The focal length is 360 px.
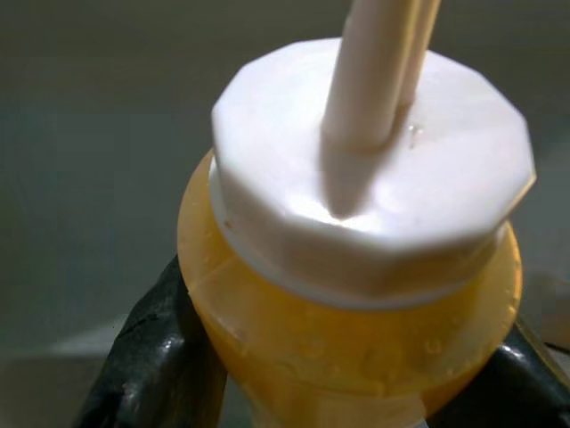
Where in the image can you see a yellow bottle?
[355,339]

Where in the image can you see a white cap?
[374, 204]

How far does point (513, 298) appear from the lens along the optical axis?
2.44 inches

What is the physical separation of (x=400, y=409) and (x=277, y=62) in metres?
0.061

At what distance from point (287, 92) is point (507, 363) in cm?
5.7

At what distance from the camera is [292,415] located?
63mm

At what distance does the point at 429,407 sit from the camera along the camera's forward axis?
2.37 inches

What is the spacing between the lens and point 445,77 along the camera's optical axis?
2.38 inches

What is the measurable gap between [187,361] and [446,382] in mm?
42

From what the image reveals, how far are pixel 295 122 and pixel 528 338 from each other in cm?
5.4

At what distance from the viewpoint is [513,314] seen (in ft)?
0.201

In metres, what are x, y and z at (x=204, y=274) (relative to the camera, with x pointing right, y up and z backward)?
(-0.013, -0.010, -0.058)

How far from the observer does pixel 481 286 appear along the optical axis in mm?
60

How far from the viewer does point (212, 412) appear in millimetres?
72

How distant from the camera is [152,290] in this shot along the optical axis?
0.066 meters

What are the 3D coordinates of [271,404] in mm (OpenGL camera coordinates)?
(-2, -34, -63)
